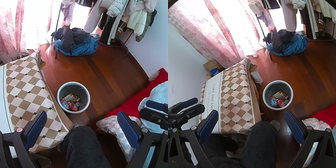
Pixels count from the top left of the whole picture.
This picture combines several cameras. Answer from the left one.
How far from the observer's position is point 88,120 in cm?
85.6

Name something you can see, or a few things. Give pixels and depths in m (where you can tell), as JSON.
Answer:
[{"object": "chequered cloth", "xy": [12, 97], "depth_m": 0.358}, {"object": "red blanket", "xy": [139, 98]}, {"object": "round grey waste bin", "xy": [60, 92], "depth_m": 0.649}, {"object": "dark-trousered leg", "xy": [85, 150], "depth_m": 0.289}, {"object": "coat rack", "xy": [124, 15], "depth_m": 0.871}, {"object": "checked pillow", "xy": [111, 125], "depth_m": 0.509}]

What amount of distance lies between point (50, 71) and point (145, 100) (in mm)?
998

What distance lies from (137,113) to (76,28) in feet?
3.98

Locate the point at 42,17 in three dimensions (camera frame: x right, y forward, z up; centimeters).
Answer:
(-47.8, 75.8, 78.1)

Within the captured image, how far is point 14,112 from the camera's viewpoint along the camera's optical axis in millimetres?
329

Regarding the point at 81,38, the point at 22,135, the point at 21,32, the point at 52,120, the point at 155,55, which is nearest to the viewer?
the point at 22,135

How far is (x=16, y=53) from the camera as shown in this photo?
2.786ft

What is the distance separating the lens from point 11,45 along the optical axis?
2.355ft

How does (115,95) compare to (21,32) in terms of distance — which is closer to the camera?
(21,32)

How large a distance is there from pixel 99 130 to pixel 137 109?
0.40m

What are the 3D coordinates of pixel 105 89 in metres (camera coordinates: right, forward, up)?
(0.272, 1.101, -0.069)

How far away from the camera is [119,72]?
4.394 ft

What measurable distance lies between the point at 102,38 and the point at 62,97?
3.097 ft

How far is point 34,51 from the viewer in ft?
3.52

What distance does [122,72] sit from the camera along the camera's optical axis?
1361mm

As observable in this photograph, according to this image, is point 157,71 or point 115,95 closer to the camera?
point 115,95

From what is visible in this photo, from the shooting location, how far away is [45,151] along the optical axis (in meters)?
0.59
